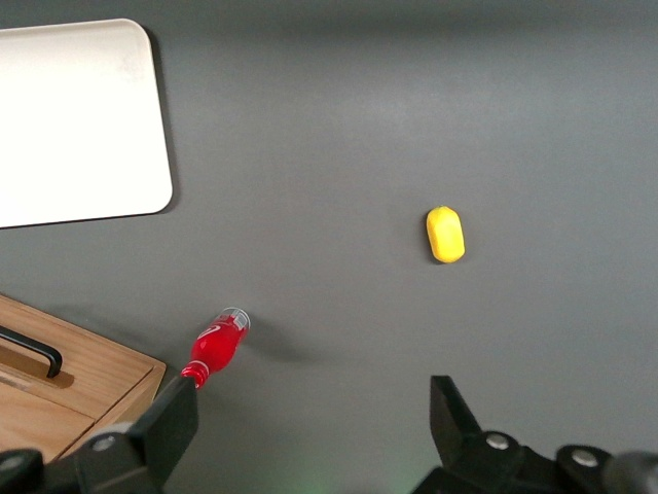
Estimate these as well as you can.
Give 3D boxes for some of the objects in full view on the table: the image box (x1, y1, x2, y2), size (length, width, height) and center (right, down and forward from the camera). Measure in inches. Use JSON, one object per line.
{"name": "yellow block", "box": [427, 206, 465, 263], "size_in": [3.1, 1.8, 1.6], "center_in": [6.6, -0.7, 22.9]}

